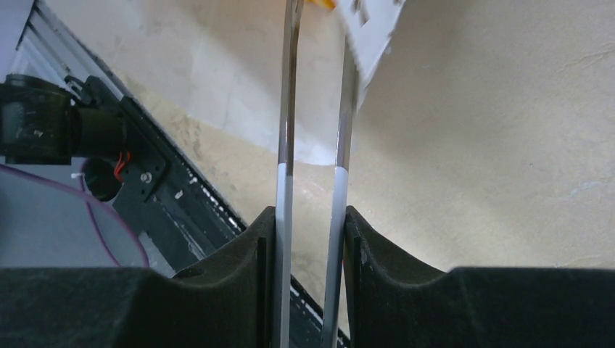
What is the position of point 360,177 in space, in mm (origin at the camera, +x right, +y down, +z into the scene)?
(44, -1, 298)

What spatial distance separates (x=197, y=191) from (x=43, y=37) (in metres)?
0.404

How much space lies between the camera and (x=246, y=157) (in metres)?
0.351

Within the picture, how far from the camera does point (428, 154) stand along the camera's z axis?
27.2 cm

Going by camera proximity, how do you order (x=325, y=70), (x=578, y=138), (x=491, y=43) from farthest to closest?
(x=325, y=70)
(x=491, y=43)
(x=578, y=138)

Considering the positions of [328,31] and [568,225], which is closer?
[568,225]

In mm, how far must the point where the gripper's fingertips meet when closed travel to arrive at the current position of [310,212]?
172

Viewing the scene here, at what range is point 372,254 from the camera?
0.087 metres

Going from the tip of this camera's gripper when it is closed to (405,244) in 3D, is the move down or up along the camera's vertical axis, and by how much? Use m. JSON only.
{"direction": "down", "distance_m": 0.044}

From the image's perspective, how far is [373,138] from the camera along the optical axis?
291 millimetres

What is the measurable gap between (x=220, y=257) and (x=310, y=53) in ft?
0.868

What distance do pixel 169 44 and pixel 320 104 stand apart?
0.770 feet

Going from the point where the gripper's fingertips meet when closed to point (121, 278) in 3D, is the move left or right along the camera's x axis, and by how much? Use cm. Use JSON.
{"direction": "left", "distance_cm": 1.9}

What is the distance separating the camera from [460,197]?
0.862 feet

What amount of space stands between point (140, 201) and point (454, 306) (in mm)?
444

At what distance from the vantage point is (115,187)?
0.431 metres

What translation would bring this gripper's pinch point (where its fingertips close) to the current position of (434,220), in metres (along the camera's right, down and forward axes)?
(0.107, 0.020, 0.122)

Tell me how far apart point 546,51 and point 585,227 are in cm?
13.6

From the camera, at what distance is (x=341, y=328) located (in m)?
0.304

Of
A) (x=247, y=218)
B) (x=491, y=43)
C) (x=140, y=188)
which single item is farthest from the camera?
(x=140, y=188)

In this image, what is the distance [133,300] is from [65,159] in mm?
400

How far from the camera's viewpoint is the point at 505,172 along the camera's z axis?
0.817 feet

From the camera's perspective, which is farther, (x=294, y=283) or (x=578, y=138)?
(x=294, y=283)

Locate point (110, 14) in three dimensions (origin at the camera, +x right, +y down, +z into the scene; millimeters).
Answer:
(-288, -233, 439)

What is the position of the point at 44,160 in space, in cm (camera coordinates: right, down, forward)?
(-27.8, -1.8, 31.9)

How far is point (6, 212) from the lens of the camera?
54.9 centimetres
